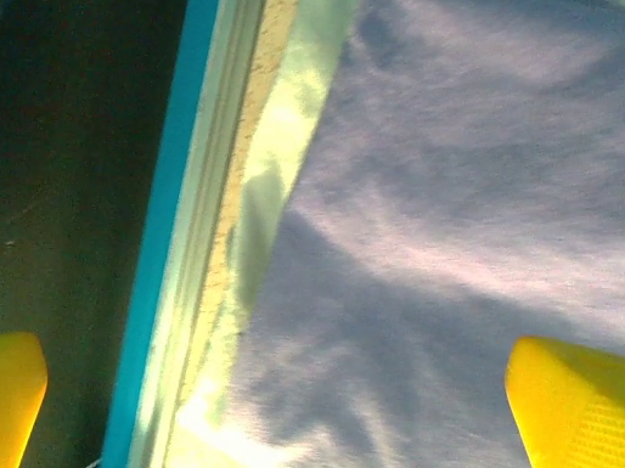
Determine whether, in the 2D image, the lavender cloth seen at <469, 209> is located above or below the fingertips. above
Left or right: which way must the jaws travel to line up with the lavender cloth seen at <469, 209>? right
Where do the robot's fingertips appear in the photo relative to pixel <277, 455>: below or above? above
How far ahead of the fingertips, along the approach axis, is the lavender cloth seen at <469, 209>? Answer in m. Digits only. 0.067
